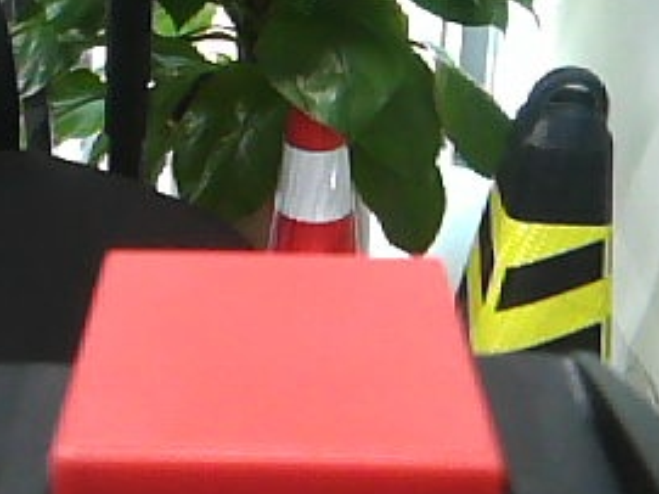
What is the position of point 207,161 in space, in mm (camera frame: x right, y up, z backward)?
(-150, 105, -1480)

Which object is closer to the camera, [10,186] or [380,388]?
[380,388]

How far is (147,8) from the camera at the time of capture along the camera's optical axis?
1.205 metres

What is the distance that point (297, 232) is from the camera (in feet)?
4.703

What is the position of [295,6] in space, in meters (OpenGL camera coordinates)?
(-0.038, 0.278, -1.365)

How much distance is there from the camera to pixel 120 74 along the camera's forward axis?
1.240 metres

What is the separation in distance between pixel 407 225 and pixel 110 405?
1483 millimetres

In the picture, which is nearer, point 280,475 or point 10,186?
point 280,475

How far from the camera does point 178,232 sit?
1186 mm

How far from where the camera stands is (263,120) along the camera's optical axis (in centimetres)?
147.7

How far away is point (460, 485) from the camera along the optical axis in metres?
0.086

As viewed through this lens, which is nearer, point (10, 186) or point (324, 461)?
point (324, 461)

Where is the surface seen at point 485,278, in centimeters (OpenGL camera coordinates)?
(16.0, -3.1, -126.0)

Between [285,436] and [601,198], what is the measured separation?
1149 millimetres

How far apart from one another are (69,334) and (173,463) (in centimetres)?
97.6

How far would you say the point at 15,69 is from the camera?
132.3 cm

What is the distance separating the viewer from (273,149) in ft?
4.827

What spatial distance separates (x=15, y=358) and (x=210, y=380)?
37.29 inches

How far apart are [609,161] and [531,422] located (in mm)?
1118

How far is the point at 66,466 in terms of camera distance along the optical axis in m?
0.082

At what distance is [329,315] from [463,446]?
0.017m
